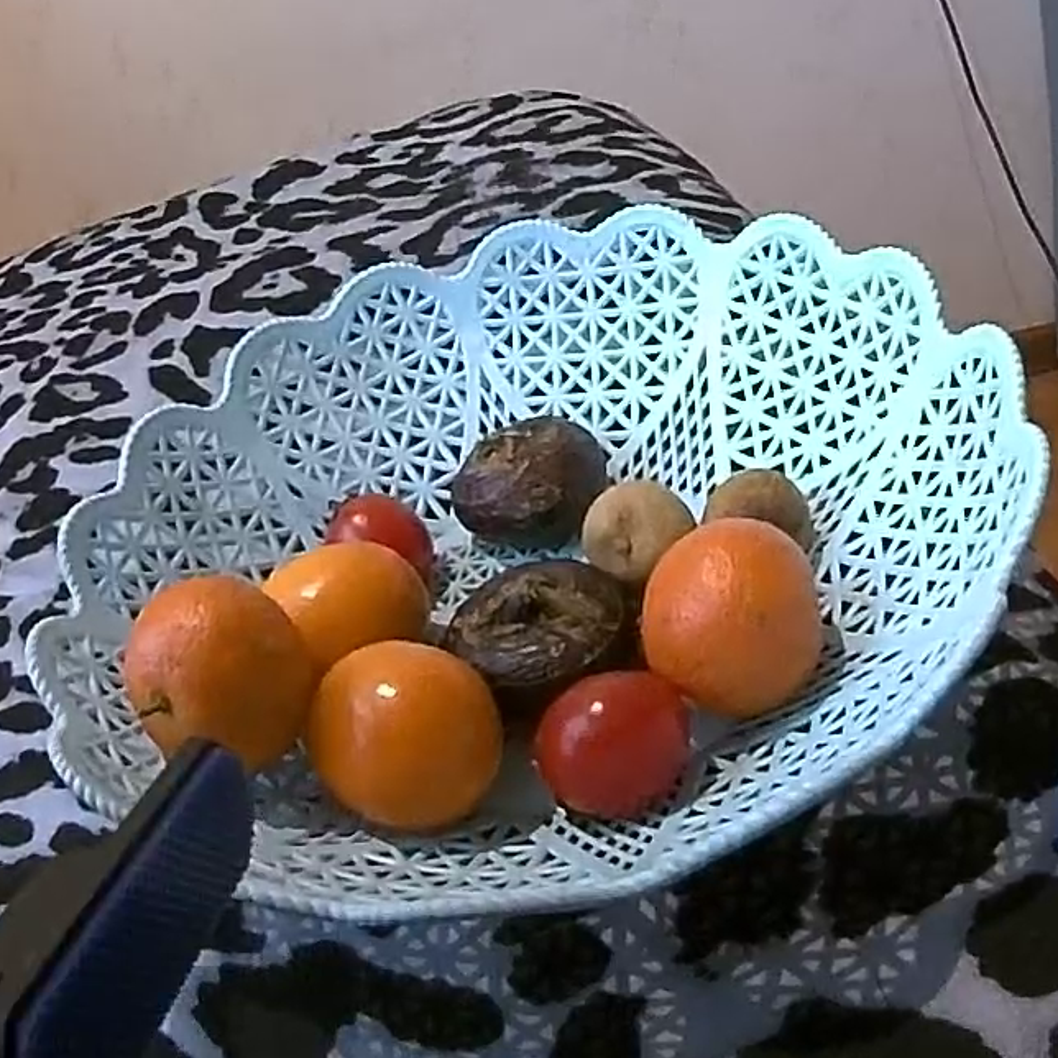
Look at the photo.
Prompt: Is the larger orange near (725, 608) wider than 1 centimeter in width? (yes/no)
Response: Yes.

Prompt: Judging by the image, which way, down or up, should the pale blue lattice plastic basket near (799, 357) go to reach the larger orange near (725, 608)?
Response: down

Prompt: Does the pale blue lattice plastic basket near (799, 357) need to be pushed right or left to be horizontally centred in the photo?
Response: left

